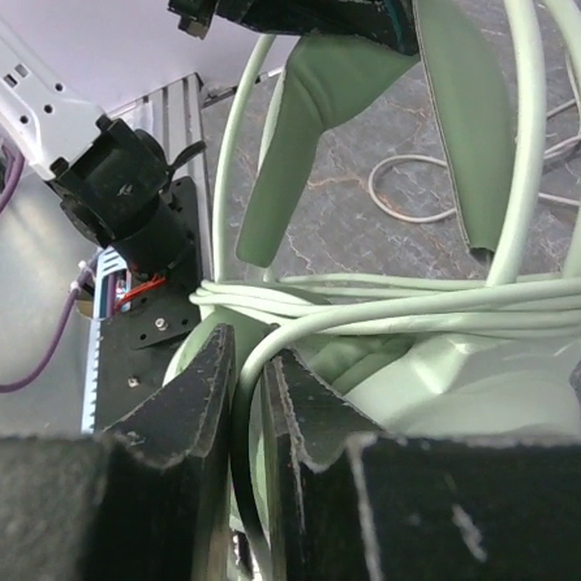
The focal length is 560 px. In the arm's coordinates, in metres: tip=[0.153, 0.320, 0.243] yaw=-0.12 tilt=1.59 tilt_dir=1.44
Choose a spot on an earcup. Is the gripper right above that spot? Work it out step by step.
Earcup: pixel (486, 399)
Spot straight below the gripper: (406, 548)
Offset right in the image ≈ 0.054 m
Offset up in the image ≈ -0.018 m, ignoring height (the point only appears above the landing spot because of the viewpoint)
Image right, in the arm's axes = (cos(yaw), sin(yaw)) = (cos(-0.12), sin(-0.12)) = (0.993, -0.120)
Image up, in the arm's axes = (-sin(yaw), cos(yaw)) = (0.120, 0.993)
Move = offset right * image right + offset up * image up = 0.054 * (0.993, -0.120) + (-0.018) * (0.120, 0.993) = (0.051, -0.024) m
Target = tip + move = (0.153, 0.320) + (0.051, -0.024) = (0.204, 0.296) m
Length of the move = sqrt(0.051^2 + (-0.024)^2) = 0.056 m
Lined up (within 0.02 m)? 0.056 >= 0.02, so no
